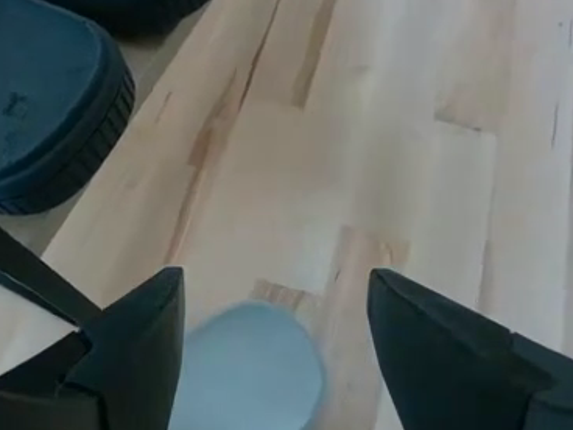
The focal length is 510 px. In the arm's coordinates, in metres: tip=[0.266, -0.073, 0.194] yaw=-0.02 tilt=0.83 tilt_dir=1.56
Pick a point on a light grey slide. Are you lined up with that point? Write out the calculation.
Light grey slide: at (235, 407)
Where the gripper would land if lowered straight down: (258, 390)
Gap right in the image ≈ -0.012 m
Gap up in the image ≈ -0.008 m
Image right, in the arm's axes = (cos(yaw), sin(yaw)) = (cos(-0.02), sin(-0.02)) = (1.000, -0.020)
Image up, in the arm's axes = (-sin(yaw), cos(yaw)) = (0.020, 1.000)
Move = gap right · image right + gap up · image up = -0.012 · (1.000, -0.020) + (-0.008) · (0.020, 1.000) = (-0.012, -0.008) m
Goal = tip + move = (0.266, -0.073) + (-0.012, -0.008) = (0.254, -0.081) m
Distance to move = √((-0.012)² + (-0.008)²) = 0.014 m
Lined up (within 0.02 m)? 0.014 < 0.02, so yes
